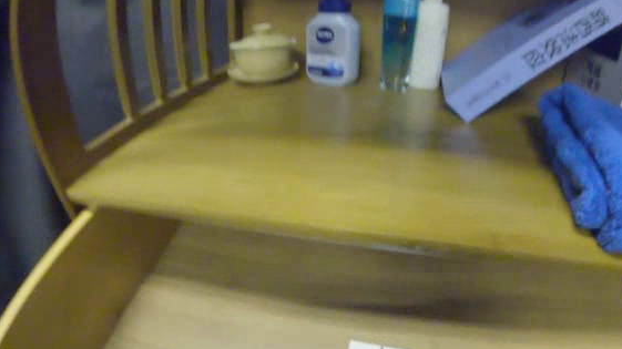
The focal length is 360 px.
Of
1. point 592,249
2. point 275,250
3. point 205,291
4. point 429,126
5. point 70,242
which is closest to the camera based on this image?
point 592,249

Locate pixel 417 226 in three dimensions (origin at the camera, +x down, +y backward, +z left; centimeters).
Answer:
(3.2, -19.0, -5.8)

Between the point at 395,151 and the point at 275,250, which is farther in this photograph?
the point at 275,250

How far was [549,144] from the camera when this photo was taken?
0.243m

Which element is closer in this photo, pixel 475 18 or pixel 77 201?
pixel 77 201

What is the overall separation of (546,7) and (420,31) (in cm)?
15.2

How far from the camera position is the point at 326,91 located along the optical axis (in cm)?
40.6

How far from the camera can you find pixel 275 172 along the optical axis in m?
0.247

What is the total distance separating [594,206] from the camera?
0.160m

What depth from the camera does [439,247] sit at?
178 mm

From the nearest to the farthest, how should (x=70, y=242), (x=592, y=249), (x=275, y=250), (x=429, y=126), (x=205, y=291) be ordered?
(x=592, y=249), (x=70, y=242), (x=429, y=126), (x=205, y=291), (x=275, y=250)

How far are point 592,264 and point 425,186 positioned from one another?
11.9cm

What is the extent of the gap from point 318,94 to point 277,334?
0.938 ft

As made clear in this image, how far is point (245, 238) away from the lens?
0.426 meters

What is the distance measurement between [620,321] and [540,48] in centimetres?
35.6

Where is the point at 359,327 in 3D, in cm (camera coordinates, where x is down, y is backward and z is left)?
(16.3, -30.9, -4.2)

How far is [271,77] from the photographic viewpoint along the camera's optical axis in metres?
0.413

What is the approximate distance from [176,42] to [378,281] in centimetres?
38.2

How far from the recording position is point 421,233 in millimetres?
185

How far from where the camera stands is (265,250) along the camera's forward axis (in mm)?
407

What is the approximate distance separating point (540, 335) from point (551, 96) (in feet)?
0.882

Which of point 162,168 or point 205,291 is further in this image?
point 205,291

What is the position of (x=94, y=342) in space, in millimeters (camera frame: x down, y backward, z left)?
(167, -272, 222)
